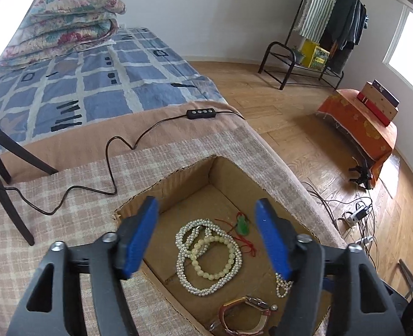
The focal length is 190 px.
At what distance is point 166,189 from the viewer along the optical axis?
0.235m

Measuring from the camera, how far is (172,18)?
105.8 centimetres

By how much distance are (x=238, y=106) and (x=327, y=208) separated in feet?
2.597

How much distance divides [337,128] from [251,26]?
120.9cm

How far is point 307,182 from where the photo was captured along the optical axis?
83.8cm

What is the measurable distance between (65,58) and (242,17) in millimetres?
1490

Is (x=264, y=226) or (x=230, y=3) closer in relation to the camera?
(x=264, y=226)

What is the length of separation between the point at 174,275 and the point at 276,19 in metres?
2.174

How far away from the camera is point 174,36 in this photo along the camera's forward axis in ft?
3.938

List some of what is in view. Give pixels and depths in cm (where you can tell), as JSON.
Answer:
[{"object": "inline switch", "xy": [200, 113], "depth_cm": 40.6}, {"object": "wooden floor", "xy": [297, 130], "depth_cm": 111.3}, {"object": "coiled pearl necklace", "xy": [185, 272]}, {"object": "red-strapped watch", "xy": [244, 316]}, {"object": "cream bead bracelet", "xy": [214, 257]}, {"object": "small pearl strand", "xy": [281, 286]}]

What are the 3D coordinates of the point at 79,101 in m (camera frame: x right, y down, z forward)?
(-0.329, -0.164, 0.384)

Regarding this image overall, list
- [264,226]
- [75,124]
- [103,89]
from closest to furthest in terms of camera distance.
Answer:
[264,226]
[75,124]
[103,89]

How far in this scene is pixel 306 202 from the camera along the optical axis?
1.004 feet

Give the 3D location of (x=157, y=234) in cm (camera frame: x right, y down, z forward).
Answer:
(-6.4, 8.8, 23.1)

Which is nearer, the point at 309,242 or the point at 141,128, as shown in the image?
the point at 309,242

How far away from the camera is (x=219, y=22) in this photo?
1.237 m

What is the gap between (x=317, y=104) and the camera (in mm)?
1544

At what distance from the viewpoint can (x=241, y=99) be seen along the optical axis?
1.183 metres
